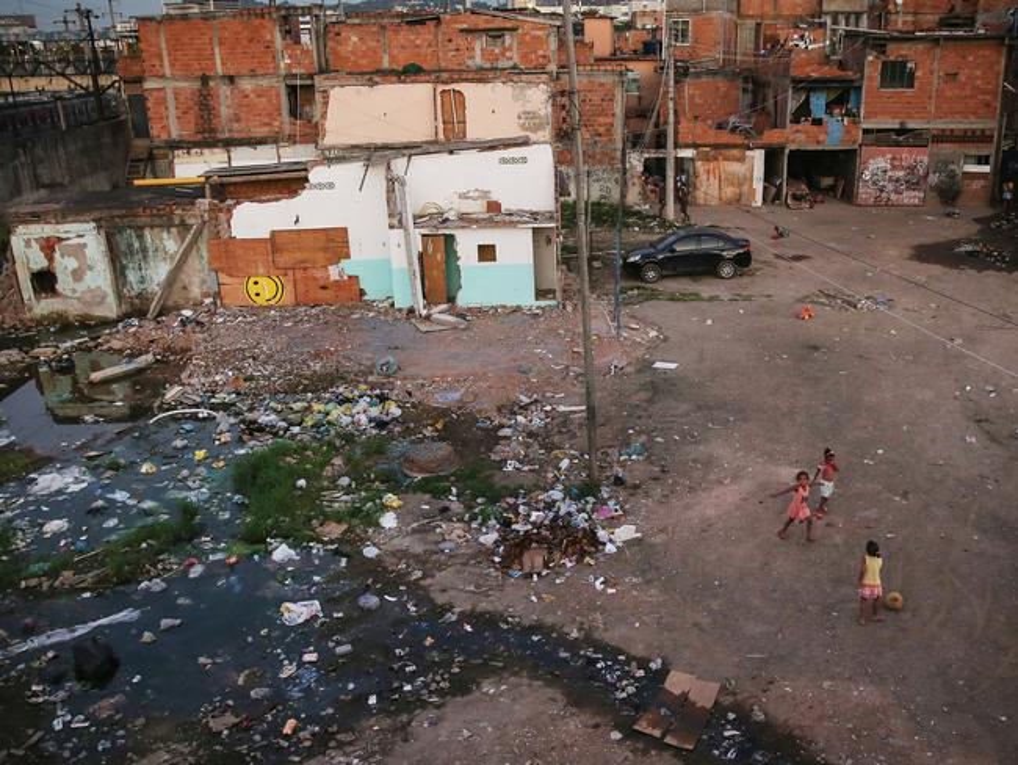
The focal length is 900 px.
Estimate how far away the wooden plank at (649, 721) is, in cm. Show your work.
Opposite edges: (639, 716), (667, 728)
Physical size ≈ 27.2 cm
Size in pixels = √((667 - 639)² + (728 - 716)²) = 30 px
Distance from the camera = focal length · physical size / size in pixels = 900 · 27.2 / 30 = 816.0 cm
